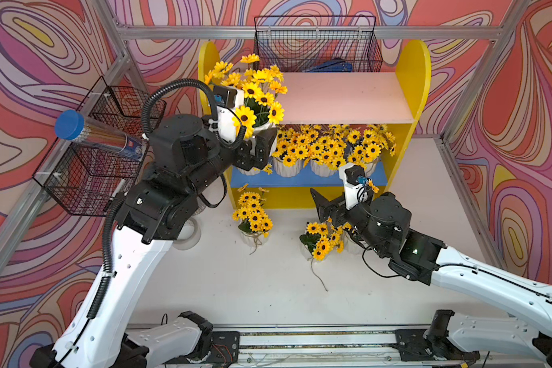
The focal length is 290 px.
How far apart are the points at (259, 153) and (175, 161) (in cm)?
15.7
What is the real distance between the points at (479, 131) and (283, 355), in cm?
97.0
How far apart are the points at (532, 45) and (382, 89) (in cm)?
45.6
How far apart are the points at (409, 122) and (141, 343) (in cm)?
70.3
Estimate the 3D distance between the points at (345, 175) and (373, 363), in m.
0.504
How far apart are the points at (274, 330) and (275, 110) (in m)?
0.603
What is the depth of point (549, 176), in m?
0.768
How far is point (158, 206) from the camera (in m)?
0.388
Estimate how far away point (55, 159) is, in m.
0.660
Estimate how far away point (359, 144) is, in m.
0.818
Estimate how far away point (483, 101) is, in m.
1.036
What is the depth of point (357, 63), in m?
1.027
